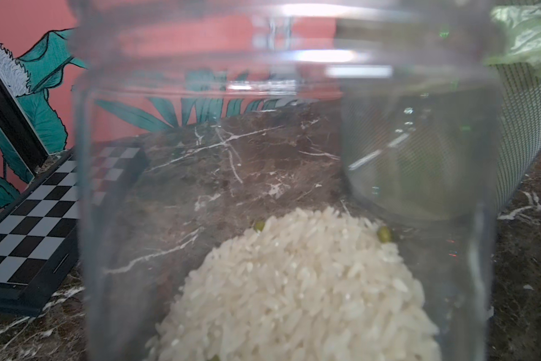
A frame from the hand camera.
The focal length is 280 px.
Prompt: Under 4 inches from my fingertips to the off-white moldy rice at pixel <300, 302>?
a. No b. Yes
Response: b

